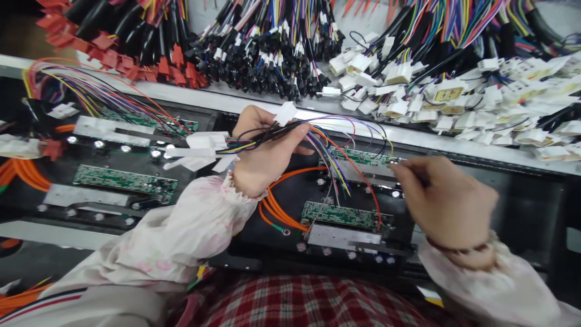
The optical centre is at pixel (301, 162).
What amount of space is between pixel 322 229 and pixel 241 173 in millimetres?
171

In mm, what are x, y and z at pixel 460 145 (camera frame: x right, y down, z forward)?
(297, -43, 266)

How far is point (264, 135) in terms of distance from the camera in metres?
0.13

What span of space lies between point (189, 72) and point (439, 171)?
1.307 ft

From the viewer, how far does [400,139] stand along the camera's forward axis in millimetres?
259

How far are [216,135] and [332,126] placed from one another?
0.20 m

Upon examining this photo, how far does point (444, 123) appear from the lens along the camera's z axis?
23.0cm

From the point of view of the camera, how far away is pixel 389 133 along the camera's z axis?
0.26 meters

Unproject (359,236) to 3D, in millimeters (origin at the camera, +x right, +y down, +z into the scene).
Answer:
(89, 152, 219)

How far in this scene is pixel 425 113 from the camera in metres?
0.23

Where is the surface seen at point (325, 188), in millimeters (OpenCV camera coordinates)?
(41, 61, 249)

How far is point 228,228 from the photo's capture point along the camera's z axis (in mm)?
140

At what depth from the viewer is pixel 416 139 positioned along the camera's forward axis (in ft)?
0.85

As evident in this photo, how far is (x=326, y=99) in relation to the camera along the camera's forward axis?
0.949 feet

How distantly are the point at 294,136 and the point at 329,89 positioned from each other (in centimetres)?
15.7

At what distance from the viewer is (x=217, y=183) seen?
0.507ft

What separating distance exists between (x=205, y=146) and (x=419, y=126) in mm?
383

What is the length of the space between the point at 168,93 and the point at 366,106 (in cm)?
35.3
